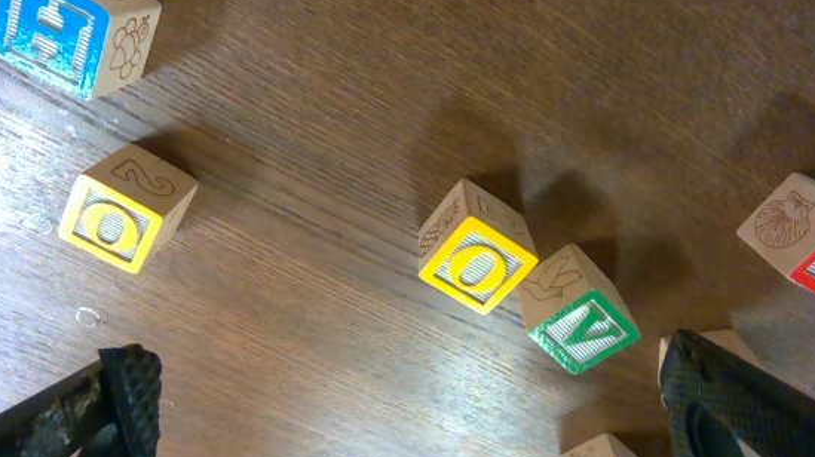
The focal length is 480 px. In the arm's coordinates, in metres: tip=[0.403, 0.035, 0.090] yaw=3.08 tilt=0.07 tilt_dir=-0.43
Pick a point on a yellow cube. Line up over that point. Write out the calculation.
Yellow cube: at (132, 193)
Where the gripper would land: (410, 180)
Error right in the picture ≈ -0.094 m
Error up in the picture ≈ 0.003 m
Picture right, in the arm's axes = (cos(yaw), sin(yaw)) = (cos(3.08), sin(3.08)) = (-0.998, 0.062)
Picture up, in the arm's axes = (-sin(yaw), cos(yaw)) = (-0.062, -0.998)
Move = error right × picture right + error up × picture up = -0.094 × (-0.998, 0.062) + 0.003 × (-0.062, -0.998) = (0.094, -0.009) m
Target = tip + move = (0.403, 0.035) + (0.094, -0.009) = (0.497, 0.026) m
Length of the move = √(0.094² + (-0.009)²) = 0.094 m
Already lined up (within 0.02 m)? 0.094 ≥ 0.02, so no
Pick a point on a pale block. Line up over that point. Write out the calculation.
Pale block: at (805, 229)
Where the gripper would land: (410, 180)
Error right in the picture ≈ 0.132 m
Error up in the picture ≈ -0.003 m
Picture right, in the arm's axes = (cos(yaw), sin(yaw)) = (cos(3.08), sin(3.08)) = (-0.998, 0.062)
Picture up, in the arm's axes = (-sin(yaw), cos(yaw)) = (-0.062, -0.998)
Move = error right × picture right + error up × picture up = 0.132 × (-0.998, 0.062) + (-0.003) × (-0.062, -0.998) = (-0.132, 0.011) m
Target = tip + move = (0.403, 0.035) + (-0.132, 0.011) = (0.271, 0.046) m
Length of the move = √((-0.132)² + 0.011²) = 0.132 m
Already lined up (within 0.02 m)? 0.132 ≥ 0.02, so no
